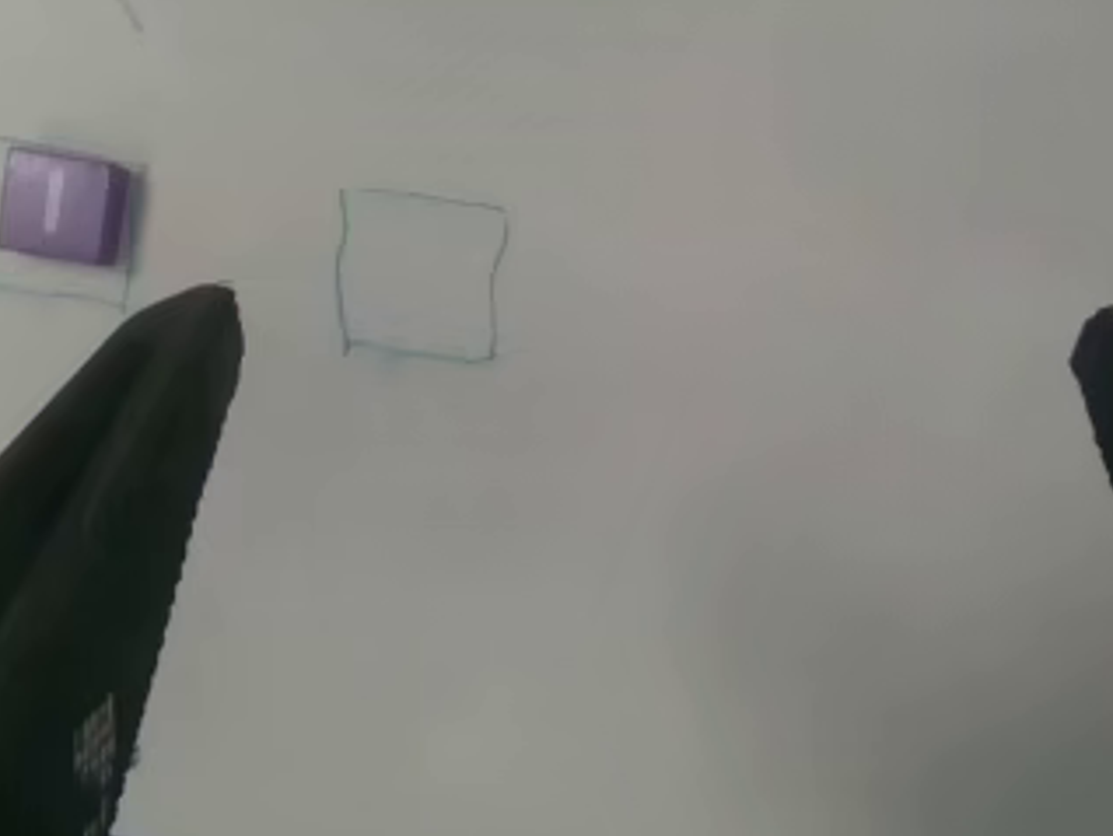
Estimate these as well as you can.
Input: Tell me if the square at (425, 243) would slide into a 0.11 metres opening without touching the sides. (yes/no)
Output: Yes.
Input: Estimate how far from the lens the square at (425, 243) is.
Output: 34.3 centimetres.
